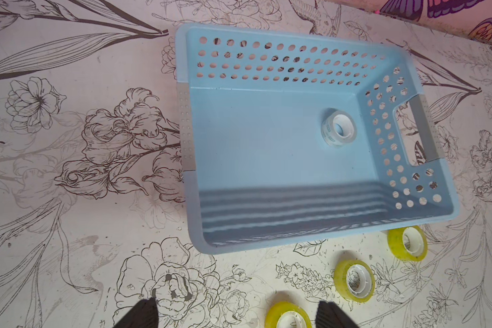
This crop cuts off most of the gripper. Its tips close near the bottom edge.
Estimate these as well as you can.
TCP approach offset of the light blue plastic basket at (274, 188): 0.194 m
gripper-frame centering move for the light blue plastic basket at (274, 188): right 0.046 m, then down 0.046 m
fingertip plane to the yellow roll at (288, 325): 0.099 m
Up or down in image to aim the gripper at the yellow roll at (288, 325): down
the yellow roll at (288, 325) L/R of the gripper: right
